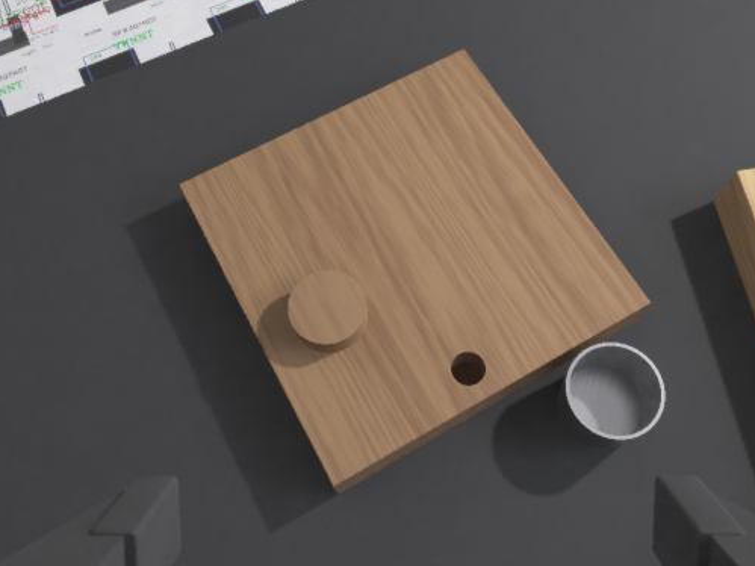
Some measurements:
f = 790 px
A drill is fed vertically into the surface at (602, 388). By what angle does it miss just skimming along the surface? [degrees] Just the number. 90
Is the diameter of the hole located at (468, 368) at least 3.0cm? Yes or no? no
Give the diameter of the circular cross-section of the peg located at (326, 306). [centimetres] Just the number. 3.9
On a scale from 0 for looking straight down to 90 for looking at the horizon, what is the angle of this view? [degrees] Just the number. 21
